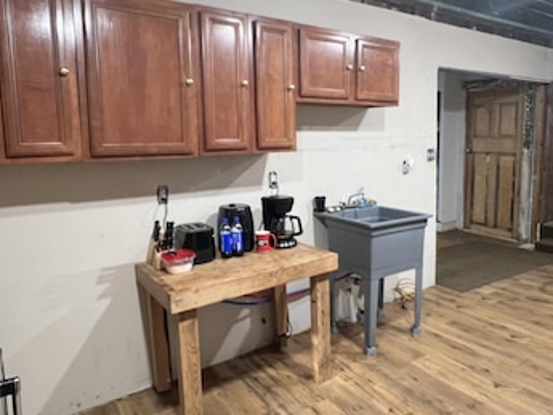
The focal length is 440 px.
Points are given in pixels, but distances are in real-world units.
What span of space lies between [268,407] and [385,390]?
666mm

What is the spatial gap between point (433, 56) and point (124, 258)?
2917 millimetres

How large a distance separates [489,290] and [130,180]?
10.5 ft

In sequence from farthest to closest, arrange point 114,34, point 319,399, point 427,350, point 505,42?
1. point 505,42
2. point 427,350
3. point 319,399
4. point 114,34

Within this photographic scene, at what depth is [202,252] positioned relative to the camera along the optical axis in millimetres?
2400

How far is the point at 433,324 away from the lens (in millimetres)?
3264

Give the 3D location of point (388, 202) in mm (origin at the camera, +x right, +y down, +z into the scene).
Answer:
(940, -45, 3533)

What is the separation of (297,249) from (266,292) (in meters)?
0.51

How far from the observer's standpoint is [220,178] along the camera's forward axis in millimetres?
2713

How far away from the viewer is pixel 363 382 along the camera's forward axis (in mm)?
2579

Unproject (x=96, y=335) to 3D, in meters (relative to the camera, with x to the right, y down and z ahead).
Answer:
(-0.94, 0.67, 2.45)

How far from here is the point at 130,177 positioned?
2435 mm

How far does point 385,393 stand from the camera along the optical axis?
2.46 metres

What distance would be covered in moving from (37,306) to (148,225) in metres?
0.64

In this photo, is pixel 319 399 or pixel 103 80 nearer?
pixel 103 80

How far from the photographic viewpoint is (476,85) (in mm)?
5543

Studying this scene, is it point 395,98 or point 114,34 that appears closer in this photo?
point 114,34

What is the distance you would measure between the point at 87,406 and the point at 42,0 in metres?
2.01

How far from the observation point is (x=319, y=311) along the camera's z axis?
99.6 inches

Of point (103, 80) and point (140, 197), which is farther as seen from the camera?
point (140, 197)

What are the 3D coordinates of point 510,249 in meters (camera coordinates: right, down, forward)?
(2.84, 0.50, 5.07)

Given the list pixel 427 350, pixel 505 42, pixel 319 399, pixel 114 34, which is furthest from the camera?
pixel 505 42

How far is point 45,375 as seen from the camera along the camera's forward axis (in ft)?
7.68
